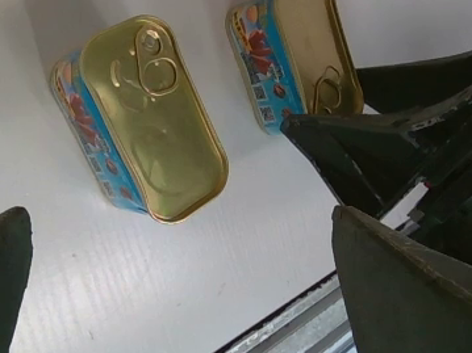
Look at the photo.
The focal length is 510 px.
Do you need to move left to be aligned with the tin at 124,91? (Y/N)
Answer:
Y
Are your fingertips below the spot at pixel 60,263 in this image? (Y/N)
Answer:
N
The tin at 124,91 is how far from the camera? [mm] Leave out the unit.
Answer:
245
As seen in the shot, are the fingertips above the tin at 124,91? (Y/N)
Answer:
N
